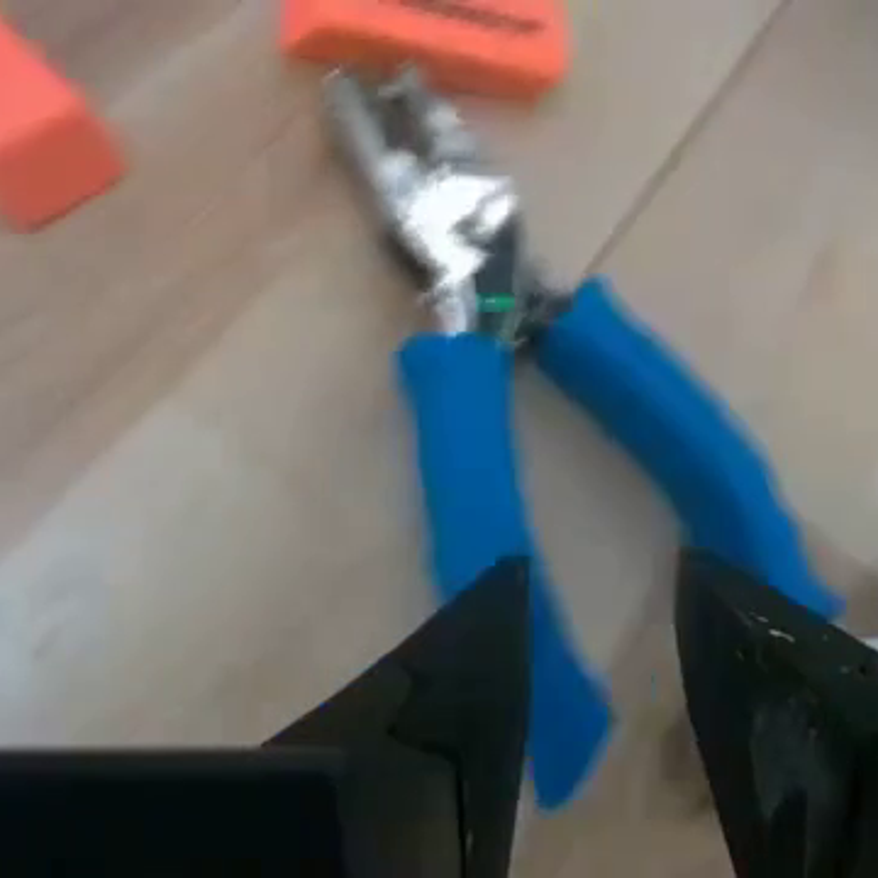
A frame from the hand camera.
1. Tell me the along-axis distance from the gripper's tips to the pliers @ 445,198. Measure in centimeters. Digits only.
5.7
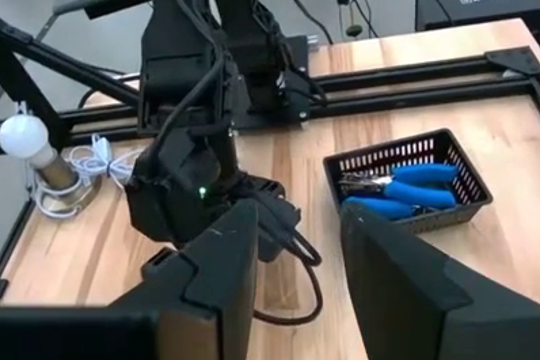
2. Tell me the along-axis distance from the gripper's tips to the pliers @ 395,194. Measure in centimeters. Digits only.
34.4
